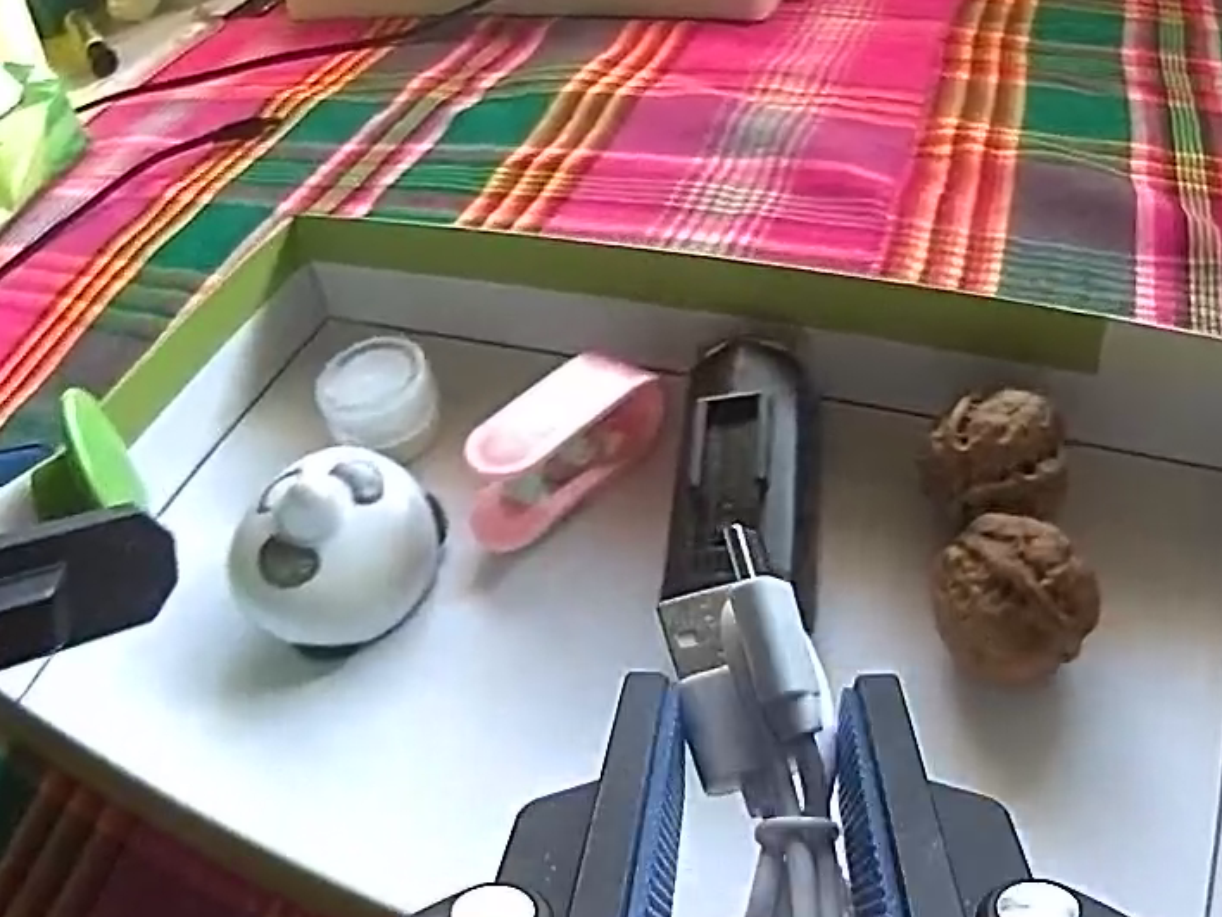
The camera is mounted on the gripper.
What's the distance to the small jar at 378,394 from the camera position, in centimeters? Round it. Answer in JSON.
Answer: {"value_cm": 23}
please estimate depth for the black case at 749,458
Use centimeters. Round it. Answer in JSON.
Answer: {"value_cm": 20}
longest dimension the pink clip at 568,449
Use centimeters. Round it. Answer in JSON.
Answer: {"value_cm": 5}
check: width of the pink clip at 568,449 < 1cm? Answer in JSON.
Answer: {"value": false}
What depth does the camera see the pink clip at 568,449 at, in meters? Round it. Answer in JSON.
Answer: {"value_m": 0.21}
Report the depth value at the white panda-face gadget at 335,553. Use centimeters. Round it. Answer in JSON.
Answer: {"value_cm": 19}
